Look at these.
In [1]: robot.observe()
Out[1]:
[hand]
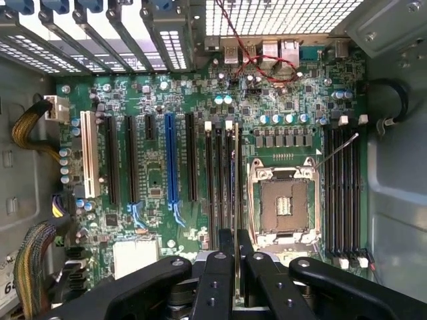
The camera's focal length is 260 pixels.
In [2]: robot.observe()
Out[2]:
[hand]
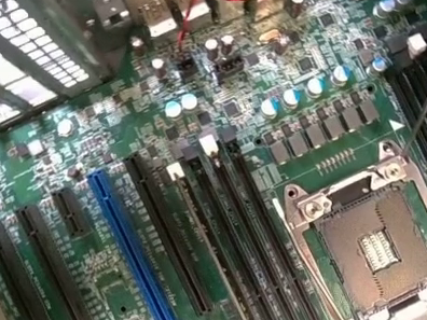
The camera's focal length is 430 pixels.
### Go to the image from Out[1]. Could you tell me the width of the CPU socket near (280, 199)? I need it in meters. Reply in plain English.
I'd say 0.077 m.

